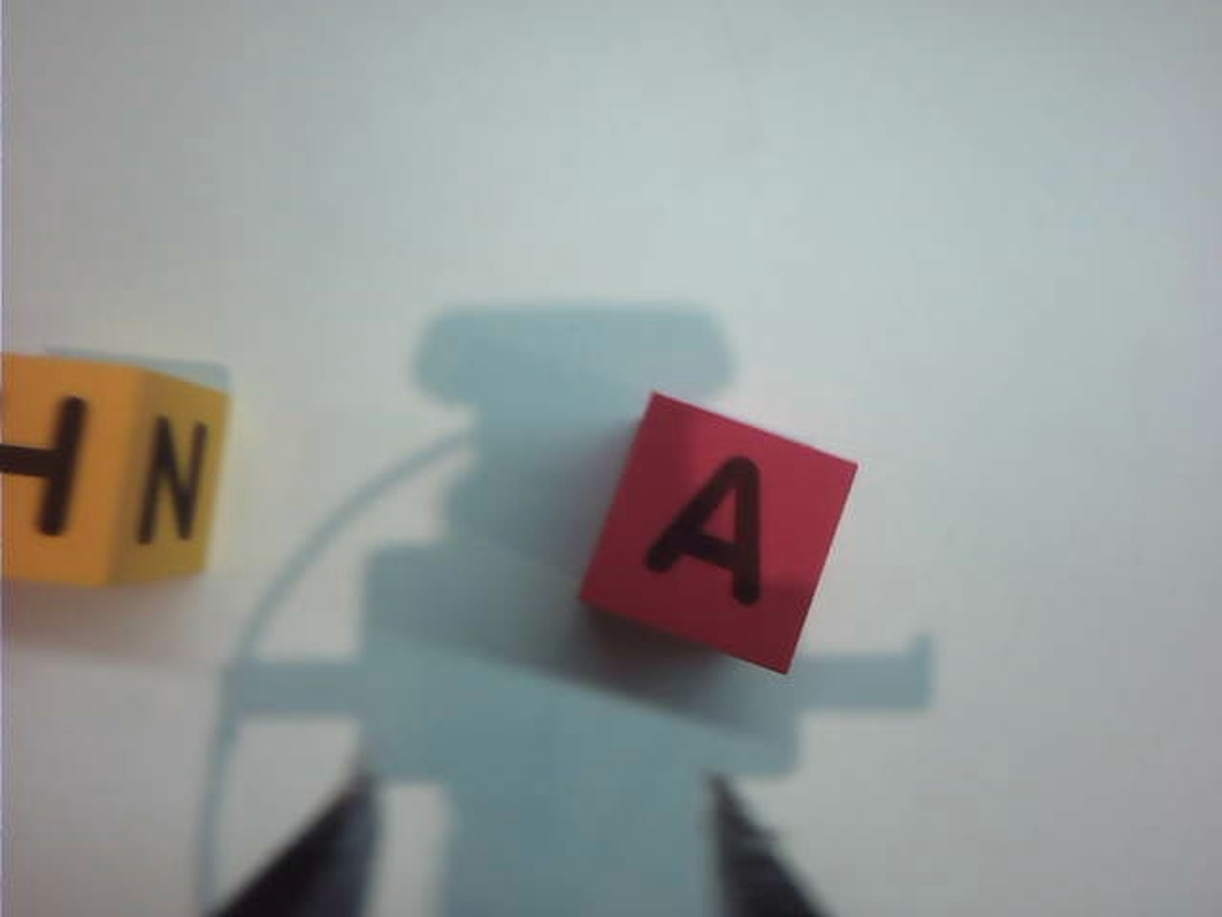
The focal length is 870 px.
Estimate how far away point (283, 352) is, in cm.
25.2
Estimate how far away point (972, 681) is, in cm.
24.9
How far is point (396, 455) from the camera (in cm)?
25.0
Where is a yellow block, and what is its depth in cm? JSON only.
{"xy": [111, 447], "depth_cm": 19.8}
